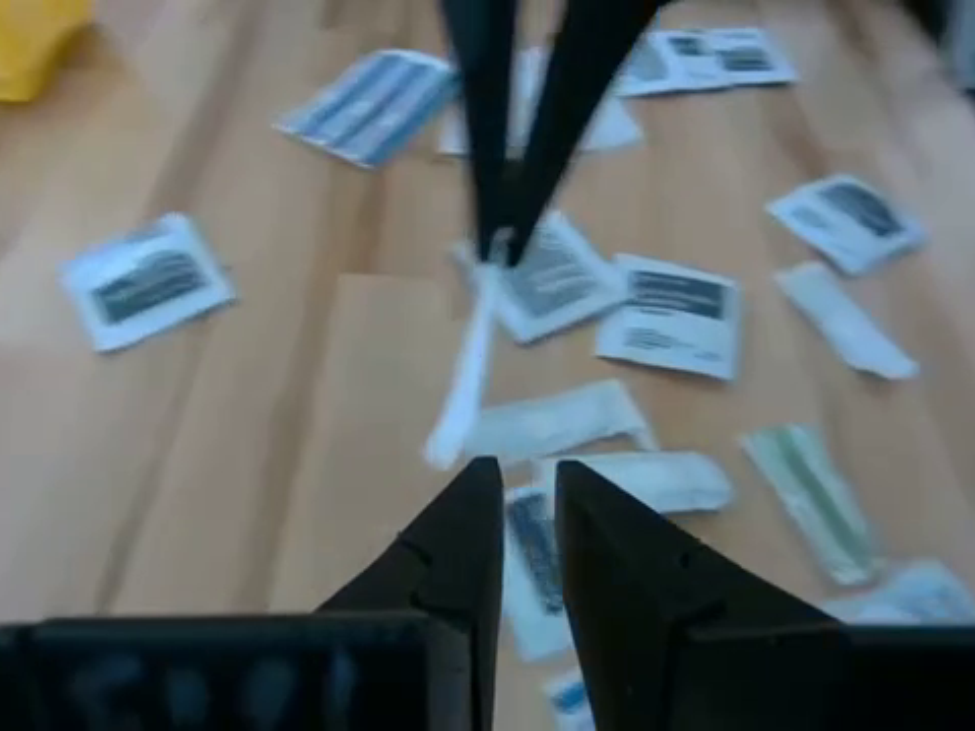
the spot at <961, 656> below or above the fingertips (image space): Below.
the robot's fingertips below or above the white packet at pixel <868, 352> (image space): Below.
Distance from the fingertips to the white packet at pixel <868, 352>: 19.7 cm.
